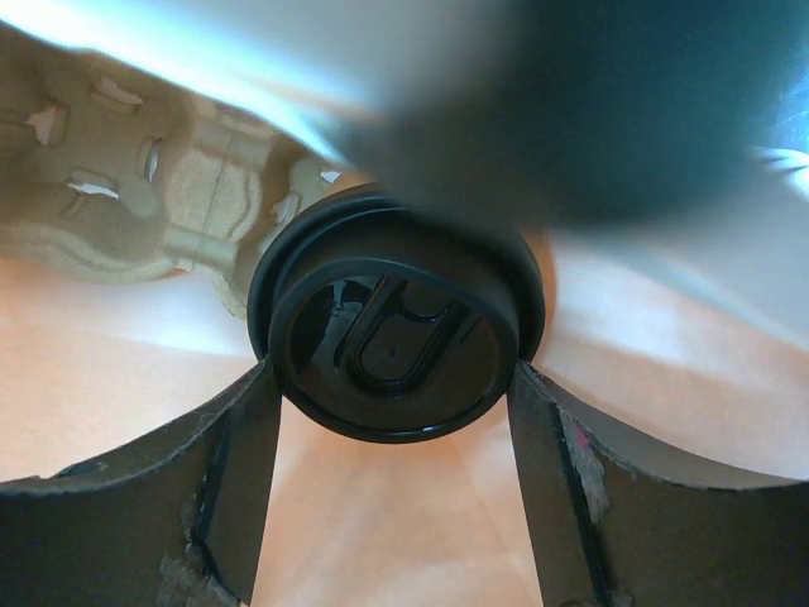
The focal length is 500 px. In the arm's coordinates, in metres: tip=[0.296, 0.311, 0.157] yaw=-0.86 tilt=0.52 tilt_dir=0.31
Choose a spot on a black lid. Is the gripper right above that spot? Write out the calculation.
Black lid: pixel (395, 323)
Spot straight below the gripper: (395, 373)
Gap right in the picture ~ -0.001 m
Gap up in the picture ~ 0.018 m
Picture right, in the arm's axes = (cos(yaw), sin(yaw)) = (cos(-0.86), sin(-0.86)) = (0.652, -0.758)
Picture up, in the arm's axes = (-sin(yaw), cos(yaw)) = (0.758, 0.652)
Move = gap right * picture right + gap up * picture up = -0.001 * (0.652, -0.758) + 0.018 * (0.758, 0.652) = (0.013, 0.012) m
Goal = tip + move = (0.296, 0.311) + (0.013, 0.012) = (0.309, 0.323) m
Length of the move = sqrt(0.013**2 + 0.012**2) = 0.018 m
Lined up (within 0.02 m)? 0.018 < 0.02, so yes
